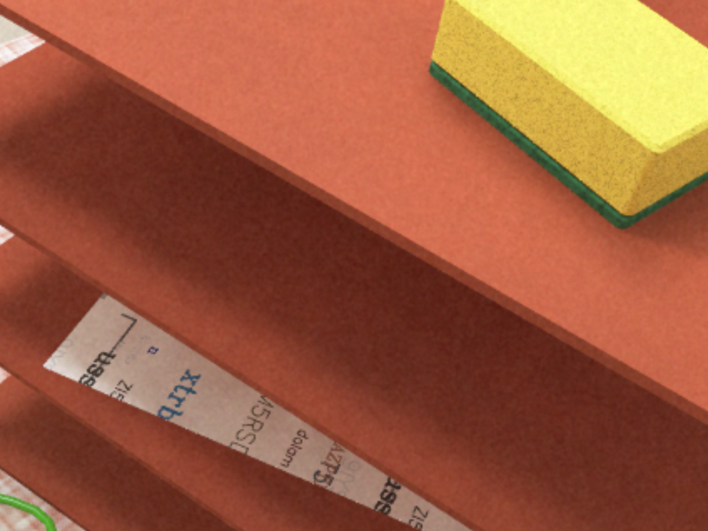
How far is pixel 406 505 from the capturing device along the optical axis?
1.918ft

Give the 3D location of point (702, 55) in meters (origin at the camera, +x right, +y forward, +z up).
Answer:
(0.134, 0.392, 0.081)

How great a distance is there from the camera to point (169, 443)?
23.29 inches

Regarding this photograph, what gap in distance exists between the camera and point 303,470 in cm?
59.1

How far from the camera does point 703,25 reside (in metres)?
0.49

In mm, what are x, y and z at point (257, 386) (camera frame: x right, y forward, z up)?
(-43, 469, -55)

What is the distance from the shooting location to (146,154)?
56.0cm

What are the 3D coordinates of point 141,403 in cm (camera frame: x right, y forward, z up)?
(-12.4, 60.7, -8.0)

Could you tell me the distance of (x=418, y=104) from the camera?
0.41 metres

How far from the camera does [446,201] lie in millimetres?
374

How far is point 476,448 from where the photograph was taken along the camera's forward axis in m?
0.46

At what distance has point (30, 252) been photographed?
674 mm
